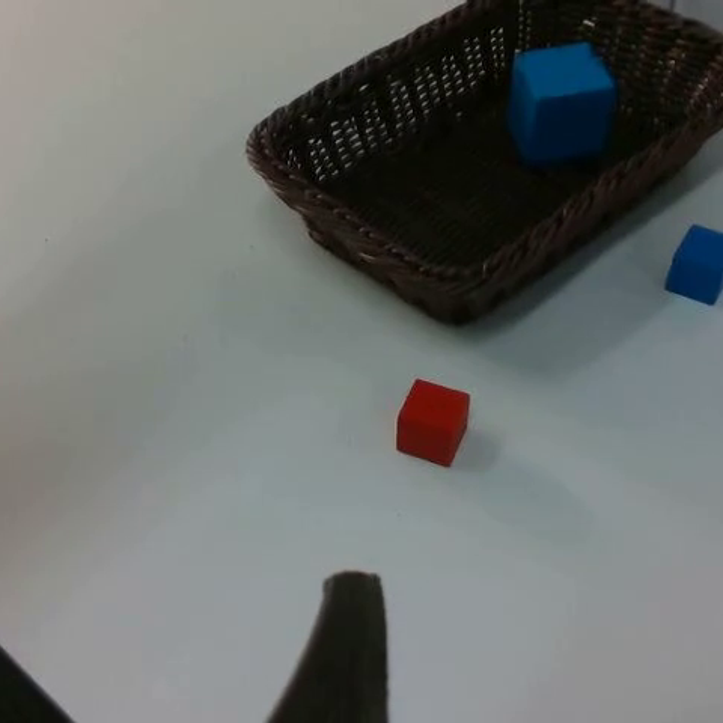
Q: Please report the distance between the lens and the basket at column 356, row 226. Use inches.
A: The camera is 19.8 inches from the basket at column 356, row 226.
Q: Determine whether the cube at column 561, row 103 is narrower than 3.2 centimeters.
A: no
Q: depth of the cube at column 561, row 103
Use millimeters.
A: The cube at column 561, row 103 sits about 562 millimeters away.
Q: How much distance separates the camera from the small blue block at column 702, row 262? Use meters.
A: About 0.514 meters from the camera.
